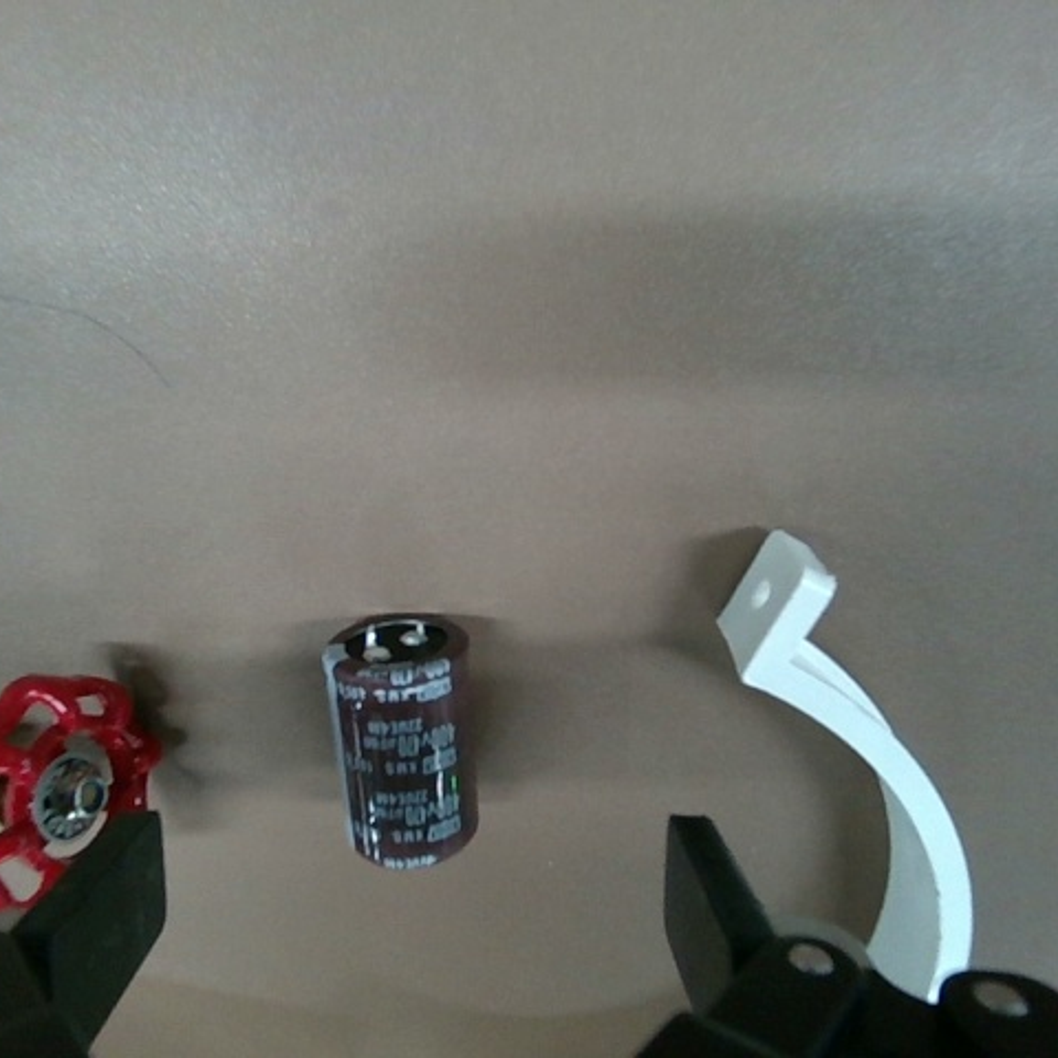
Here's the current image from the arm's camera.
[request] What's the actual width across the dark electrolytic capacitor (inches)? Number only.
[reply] 1.1
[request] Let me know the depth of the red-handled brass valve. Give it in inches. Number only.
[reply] 6.4
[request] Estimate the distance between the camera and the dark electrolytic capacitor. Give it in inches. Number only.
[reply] 6.6
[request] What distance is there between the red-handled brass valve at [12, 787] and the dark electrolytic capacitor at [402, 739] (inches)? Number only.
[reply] 3.0
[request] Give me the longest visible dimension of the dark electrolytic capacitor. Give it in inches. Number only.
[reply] 2.1
